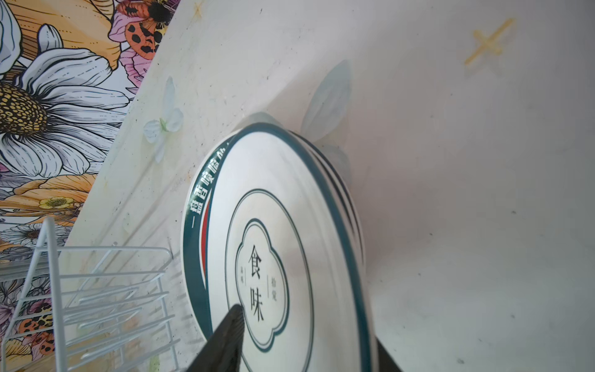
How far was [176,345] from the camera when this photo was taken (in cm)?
26.5

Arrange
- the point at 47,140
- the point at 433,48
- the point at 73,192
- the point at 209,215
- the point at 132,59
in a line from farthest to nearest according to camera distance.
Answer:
the point at 73,192 > the point at 47,140 > the point at 132,59 > the point at 209,215 > the point at 433,48

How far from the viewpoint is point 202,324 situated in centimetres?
18.8

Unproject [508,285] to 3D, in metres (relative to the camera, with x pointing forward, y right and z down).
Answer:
(0.101, 0.106, 0.040)

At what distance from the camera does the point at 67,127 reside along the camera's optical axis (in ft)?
1.273

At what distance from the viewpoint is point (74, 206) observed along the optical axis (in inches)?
22.28

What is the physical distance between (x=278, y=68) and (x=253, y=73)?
0.102 feet

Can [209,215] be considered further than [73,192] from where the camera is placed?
No

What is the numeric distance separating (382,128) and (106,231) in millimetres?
536

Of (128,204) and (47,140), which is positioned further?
(47,140)

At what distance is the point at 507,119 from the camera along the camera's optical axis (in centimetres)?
10.3

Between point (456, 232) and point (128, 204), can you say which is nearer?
point (456, 232)

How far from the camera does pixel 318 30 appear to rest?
0.539ft

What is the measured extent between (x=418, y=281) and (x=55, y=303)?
0.807 feet

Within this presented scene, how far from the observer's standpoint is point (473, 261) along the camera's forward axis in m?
0.108

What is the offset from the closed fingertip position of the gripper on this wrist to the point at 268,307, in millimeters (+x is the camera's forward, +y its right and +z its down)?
(29, -12, 11)

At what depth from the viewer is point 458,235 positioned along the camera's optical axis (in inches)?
4.41

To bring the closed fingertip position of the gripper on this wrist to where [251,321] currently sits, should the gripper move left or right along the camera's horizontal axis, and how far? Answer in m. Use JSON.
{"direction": "left", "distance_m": 0.025}

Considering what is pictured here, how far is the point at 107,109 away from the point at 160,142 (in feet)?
0.640

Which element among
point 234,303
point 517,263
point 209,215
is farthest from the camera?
point 209,215

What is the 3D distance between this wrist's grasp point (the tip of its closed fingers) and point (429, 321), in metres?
0.084

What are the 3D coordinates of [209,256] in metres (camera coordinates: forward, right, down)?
(0.194, -0.076, 0.052)

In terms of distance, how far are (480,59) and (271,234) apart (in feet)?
0.466

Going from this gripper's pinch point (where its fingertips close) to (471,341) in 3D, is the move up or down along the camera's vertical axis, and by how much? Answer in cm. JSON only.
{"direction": "down", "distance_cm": 2.0}

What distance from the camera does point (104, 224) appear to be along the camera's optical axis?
43.3 cm

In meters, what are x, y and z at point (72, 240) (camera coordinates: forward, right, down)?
(0.584, -0.616, 0.113)
